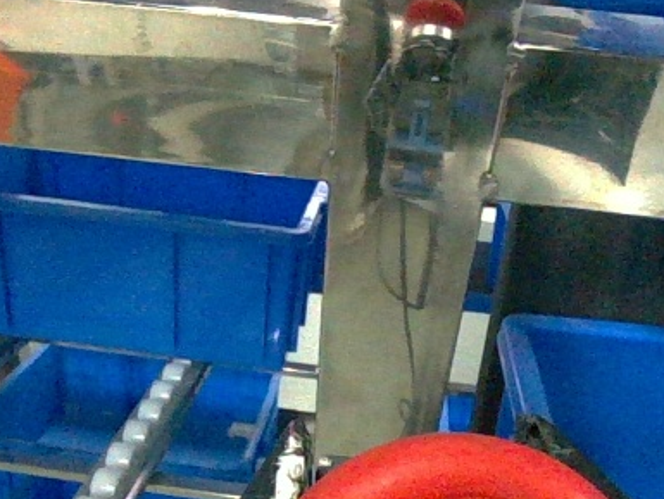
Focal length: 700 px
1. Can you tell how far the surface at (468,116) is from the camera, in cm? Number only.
15.5
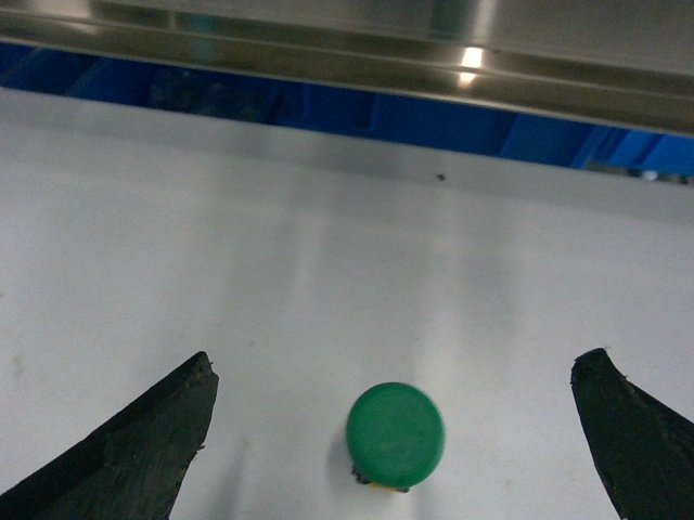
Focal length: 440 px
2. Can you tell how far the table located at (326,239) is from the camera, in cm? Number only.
28.3
